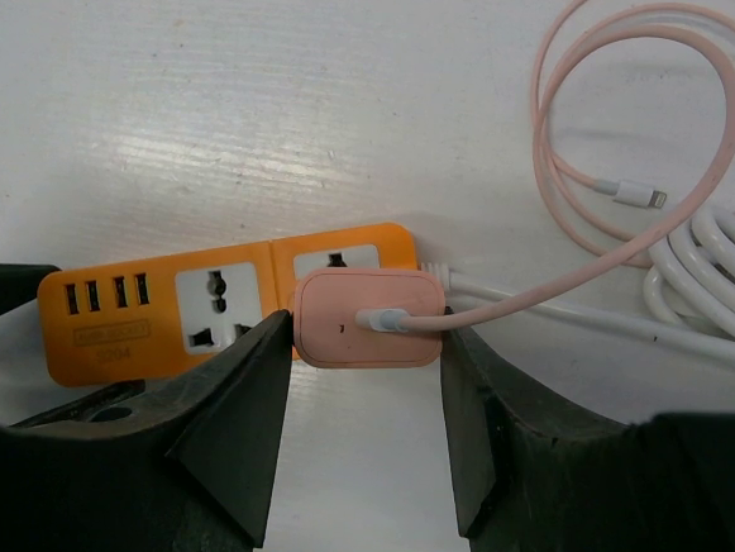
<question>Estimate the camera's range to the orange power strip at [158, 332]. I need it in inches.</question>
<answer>8.1 inches</answer>
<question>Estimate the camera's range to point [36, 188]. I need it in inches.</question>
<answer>9.5 inches</answer>
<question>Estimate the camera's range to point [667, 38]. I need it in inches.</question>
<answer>8.2 inches</answer>
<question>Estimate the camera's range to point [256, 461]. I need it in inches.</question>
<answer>4.2 inches</answer>
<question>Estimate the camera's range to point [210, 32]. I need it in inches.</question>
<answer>9.1 inches</answer>
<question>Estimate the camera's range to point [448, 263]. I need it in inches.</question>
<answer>8.7 inches</answer>
